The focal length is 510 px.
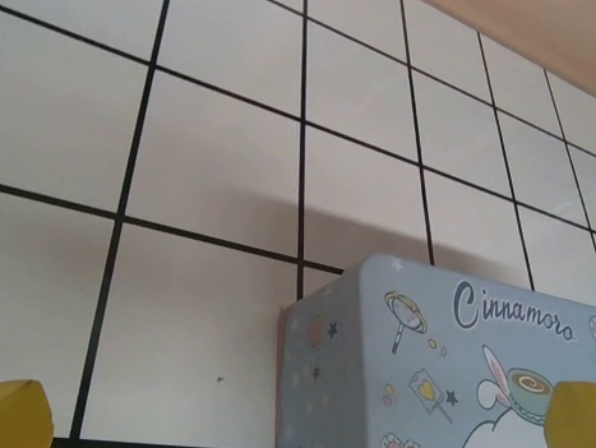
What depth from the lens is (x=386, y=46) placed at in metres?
0.41

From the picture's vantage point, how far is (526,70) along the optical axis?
526mm

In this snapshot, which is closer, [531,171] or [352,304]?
[352,304]

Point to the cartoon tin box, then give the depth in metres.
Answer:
(447, 411), 0.194 metres

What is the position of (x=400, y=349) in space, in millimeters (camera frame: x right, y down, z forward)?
(39, 48, 195)

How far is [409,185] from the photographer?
0.35 m

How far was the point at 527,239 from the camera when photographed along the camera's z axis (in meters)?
0.40

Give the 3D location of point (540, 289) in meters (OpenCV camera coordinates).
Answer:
(0.183, 0.049, 0.382)

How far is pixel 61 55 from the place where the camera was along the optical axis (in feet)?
0.85

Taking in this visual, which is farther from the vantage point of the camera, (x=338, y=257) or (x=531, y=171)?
(x=531, y=171)

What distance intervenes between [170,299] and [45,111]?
0.362 feet

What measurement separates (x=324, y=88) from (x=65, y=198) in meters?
0.19

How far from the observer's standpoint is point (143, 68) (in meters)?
0.28

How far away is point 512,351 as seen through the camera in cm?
22.5

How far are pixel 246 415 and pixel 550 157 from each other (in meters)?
0.39

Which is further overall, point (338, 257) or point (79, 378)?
point (338, 257)

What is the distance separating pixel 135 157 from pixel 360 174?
0.15 m

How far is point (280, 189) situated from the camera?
0.30 m
